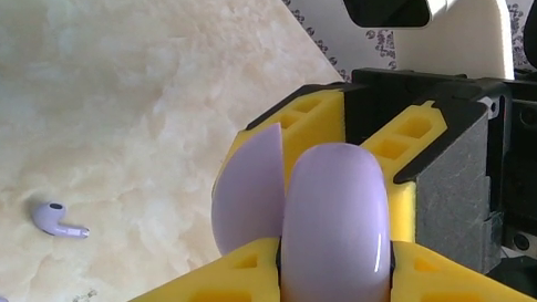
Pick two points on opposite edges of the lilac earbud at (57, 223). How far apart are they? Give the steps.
Actual size: about 2.6 cm
Opposite edges: (38, 205), (72, 237)
Size in the image = sqrt((72 - 38)^2 + (237 - 205)^2) = 47 px
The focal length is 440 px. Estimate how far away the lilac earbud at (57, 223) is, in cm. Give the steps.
Depth = focal length * actual size / size in the image = 440 * 2.6 / 47 = 24.3 cm
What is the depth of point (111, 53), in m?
0.34
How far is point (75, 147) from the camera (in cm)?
27.8
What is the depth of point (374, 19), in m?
0.17
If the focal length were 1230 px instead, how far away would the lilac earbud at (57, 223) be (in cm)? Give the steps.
Depth = focal length * actual size / size in the image = 1230 * 2.6 / 47 = 68.0 cm
